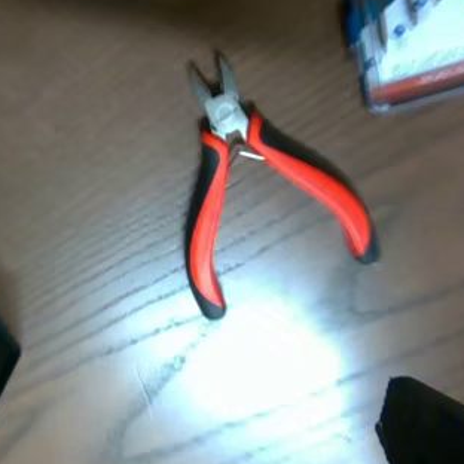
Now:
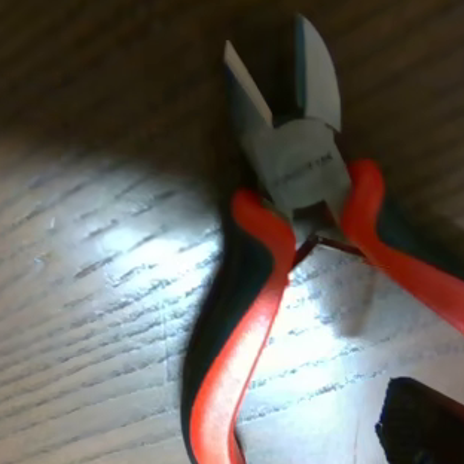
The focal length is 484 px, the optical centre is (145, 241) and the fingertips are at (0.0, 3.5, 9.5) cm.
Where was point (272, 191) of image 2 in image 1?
[216, 125]
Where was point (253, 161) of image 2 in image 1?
[206, 113]
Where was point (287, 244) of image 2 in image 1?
[223, 149]
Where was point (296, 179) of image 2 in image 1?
[225, 119]
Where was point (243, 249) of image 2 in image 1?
[205, 156]
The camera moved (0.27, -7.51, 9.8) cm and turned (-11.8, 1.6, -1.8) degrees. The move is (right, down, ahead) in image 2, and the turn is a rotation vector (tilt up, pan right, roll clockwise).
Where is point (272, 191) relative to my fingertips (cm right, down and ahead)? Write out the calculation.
In image 1: (216, 125)
Lens distortion: small
Corrected for the turn = (216, 125) rotated by (11.8, -1.6, 1.8) degrees = (212, 16)
Shift in y = 16 − 191 = -175 px
Pixels from centre = 16 − 241 = -225 px
Depth = (focal length × move down − pixels from centre × move ahead) / shift = (484 × (-7.51) − (-225) × 9.8) / (-175) = (-3634.84 − (-2205)) / (-175) = -1429.84 / (-175) = 8.2 cm
Right of the camera = (x − centre x) × depth / focal length = (272 − 145) × 8.2 / 484 = 2.2 cm
Down from the camera = (y − centre y) × depth / focal length = (191 − 241) × 8.2 / 484 = -0.8 cm
From the fingertips = (right, down, depth) − fingertips = (2.2, -0.8, 8.2) − (0.0, 3.5, 9.5) = (2.2, -4.3, -1.3) cm
Between the fingers? no
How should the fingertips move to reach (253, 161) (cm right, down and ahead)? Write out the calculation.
In image 1: (206, 113)
Lens distortion: small
Corrected for the turn = (206, 113) rotated by (11.8, -1.6, 1.8) degrees = (203, 1)
Shift in y = 1 − 161 = -160 px
Pixels from centre = 1 − 241 = -240 px
Depth = (focal length × move down − pixels from centre × move ahead) / shift = (484 × (-7.51) − (-240) × 9.8) / (-160) = (-3634.84 − (-2352)) / (-160) = -1282.84 / (-160) = 8.0 cm
Right of the camera = (x − centre x) × depth / focal length = (253 − 145) × 8.0 / 484 = 1.8 cm
Down from the camera = (y − centre y) × depth / focal length = (161 − 241) × 8.0 / 484 = -1.3 cm
From the fingertips = (right, down, depth) − fingertips = (1.8, -1.3, 8.0) − (0.0, 3.5, 9.5) = (1.8, -4.8, -1.5) cm
Between the fingers? no
